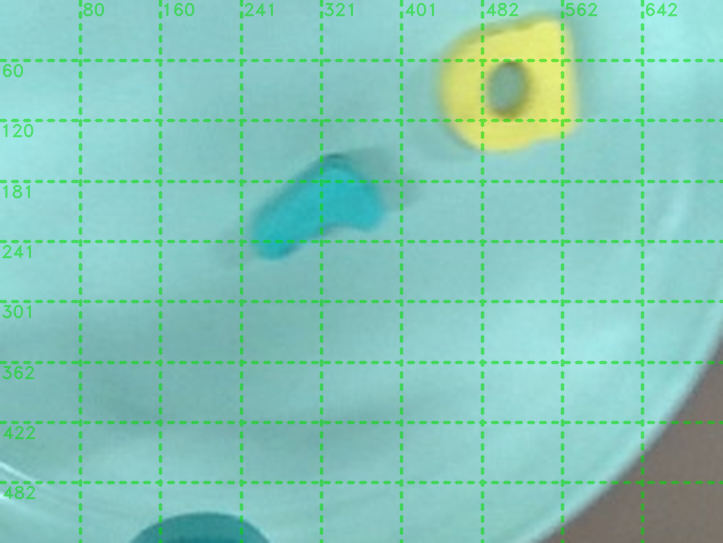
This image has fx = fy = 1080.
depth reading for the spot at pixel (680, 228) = 8.5 inches
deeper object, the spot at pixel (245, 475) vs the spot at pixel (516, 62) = the spot at pixel (245, 475)
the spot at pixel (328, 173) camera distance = 8.2 inches
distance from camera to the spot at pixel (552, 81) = 8.2 inches
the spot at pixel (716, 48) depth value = 7.8 inches
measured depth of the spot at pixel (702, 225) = 8.4 inches
